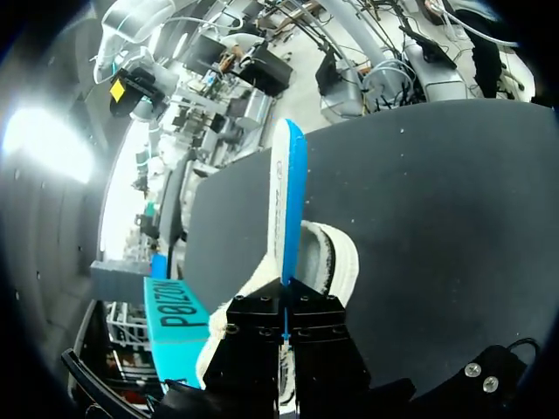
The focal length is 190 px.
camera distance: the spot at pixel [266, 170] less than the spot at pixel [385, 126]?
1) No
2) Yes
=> 1)
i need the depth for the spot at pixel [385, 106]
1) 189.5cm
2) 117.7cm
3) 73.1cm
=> 3)
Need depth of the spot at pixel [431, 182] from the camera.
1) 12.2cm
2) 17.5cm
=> 1)
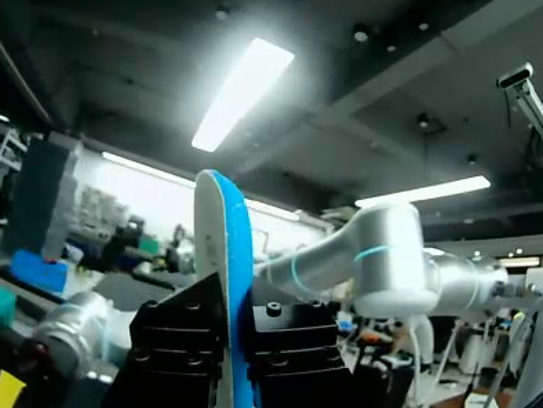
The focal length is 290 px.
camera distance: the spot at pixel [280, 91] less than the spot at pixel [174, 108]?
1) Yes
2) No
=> 1)
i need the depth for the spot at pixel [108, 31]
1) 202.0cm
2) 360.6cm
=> 1)
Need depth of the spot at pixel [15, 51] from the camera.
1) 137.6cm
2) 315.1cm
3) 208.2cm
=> 3)
